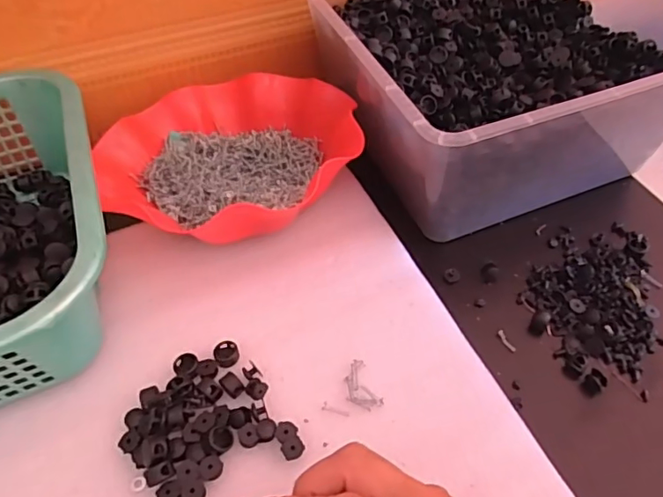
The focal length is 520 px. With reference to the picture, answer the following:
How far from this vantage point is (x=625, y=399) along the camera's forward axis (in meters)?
0.358

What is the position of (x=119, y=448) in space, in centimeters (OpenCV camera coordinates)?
(-13.3, 12.6, 34.9)

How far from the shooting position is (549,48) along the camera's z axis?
506mm

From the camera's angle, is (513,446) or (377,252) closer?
(513,446)

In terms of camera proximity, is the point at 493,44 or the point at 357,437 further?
the point at 493,44

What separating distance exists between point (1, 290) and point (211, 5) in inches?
12.48

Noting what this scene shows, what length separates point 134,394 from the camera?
14.55 inches

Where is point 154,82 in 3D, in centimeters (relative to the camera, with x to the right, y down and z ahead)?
(-18.1, -17.1, 54.5)

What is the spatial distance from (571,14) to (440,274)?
0.331m

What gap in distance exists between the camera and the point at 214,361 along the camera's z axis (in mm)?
384

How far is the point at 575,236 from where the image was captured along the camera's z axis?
17.82 inches

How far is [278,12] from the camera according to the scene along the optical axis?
1.774ft

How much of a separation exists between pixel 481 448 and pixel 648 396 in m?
0.132

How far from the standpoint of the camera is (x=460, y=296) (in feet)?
1.378

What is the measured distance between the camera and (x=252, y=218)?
0.381 m

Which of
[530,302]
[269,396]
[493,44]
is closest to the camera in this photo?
[269,396]

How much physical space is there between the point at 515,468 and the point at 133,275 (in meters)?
0.308

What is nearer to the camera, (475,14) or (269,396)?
(269,396)

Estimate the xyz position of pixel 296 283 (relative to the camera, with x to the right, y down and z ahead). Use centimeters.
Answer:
(-2.7, 2.8, 42.2)

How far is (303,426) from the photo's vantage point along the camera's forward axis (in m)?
0.354

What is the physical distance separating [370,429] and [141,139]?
0.343 m

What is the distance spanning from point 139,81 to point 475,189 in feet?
1.169

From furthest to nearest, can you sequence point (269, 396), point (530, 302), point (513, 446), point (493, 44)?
point (493, 44)
point (530, 302)
point (269, 396)
point (513, 446)
